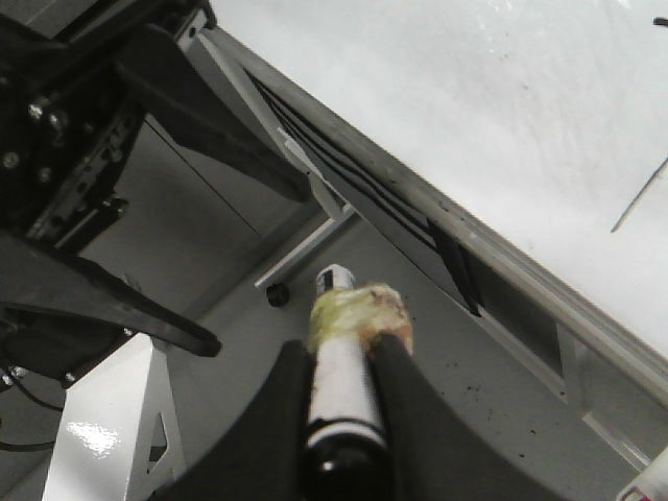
Query: Tell me the distance from the camera to the spot seen at column 105, row 428. Tell me briefly.
Result: Estimated at 480 mm.
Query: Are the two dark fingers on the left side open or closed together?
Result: Open, with a gap between them
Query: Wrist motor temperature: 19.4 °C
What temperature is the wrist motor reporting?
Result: 19.4 °C
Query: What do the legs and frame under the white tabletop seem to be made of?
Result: They seem to be made of metal.
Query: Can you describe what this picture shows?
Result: Dark gripper fingers reach in from the left beside a white tabletop, with a blurry white and yellowish object in front of the grey floor.
